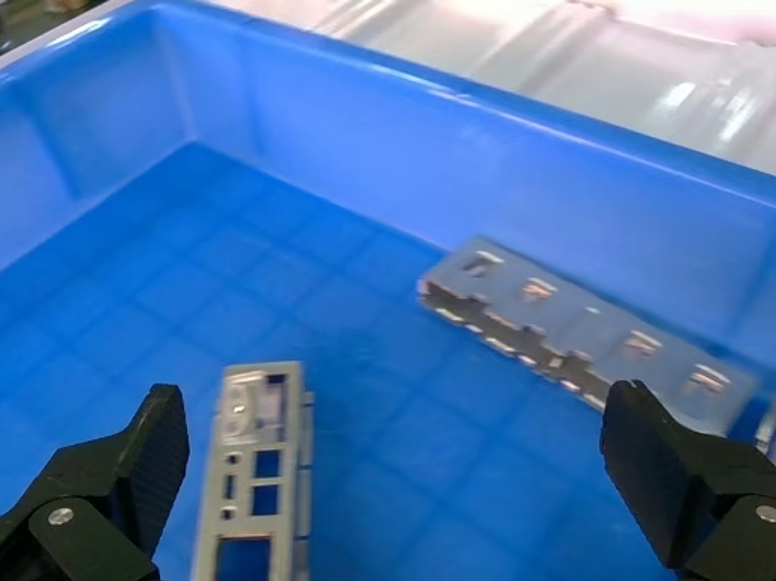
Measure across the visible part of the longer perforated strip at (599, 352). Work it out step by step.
Physical size ≈ 12.2 cm
Edge pixels: (433, 269), (734, 419)
Size in the image = √((734 - 433)² + (419 - 269)²) = 336 px
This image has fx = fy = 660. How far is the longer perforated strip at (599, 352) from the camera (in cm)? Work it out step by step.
Depth = focal length · physical size / size in the image = 660 · 12.2 / 336 = 24.0 cm
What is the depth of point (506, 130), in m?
0.24
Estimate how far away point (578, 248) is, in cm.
25.0
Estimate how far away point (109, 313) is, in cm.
29.9
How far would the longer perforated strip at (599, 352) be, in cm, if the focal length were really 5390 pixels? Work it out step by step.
Depth = focal length · physical size / size in the image = 5390 · 12.2 / 336 = 195.7 cm
